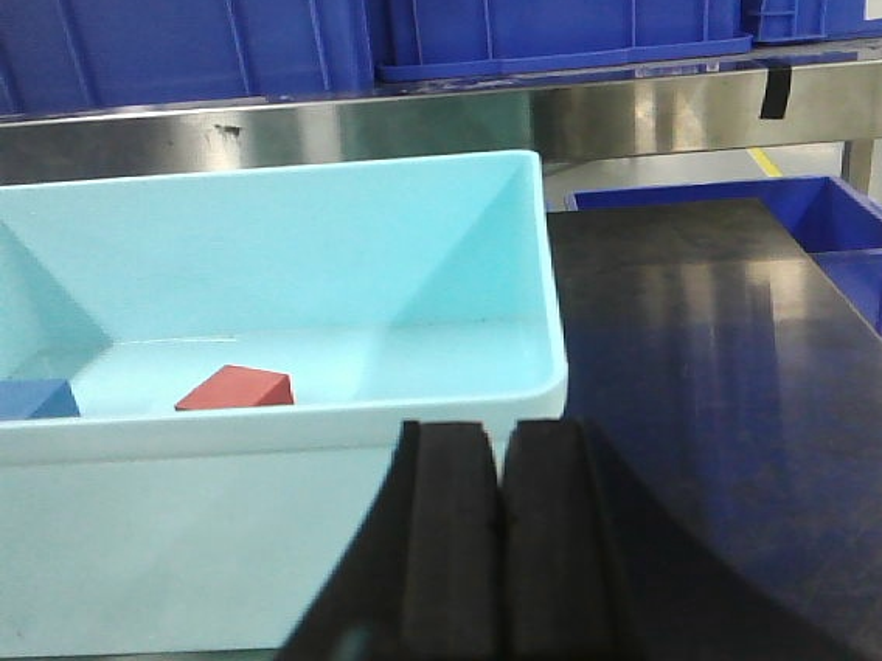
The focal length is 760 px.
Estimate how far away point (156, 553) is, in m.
0.23
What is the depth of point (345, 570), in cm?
8.4
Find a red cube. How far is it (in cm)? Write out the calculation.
Pixel: (238, 387)
Opposite edges: (193, 389), (291, 382)
Size in pixels = sqrt((291 - 193)^2 + (389 - 382)^2) = 98 px
Physical size: about 4.3 cm
Depth = focal length * physical size / size in pixels = 760 * 4.3 / 98 = 33.3 cm
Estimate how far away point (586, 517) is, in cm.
9.0
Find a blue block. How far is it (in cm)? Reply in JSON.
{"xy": [34, 399], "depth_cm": 34.7}
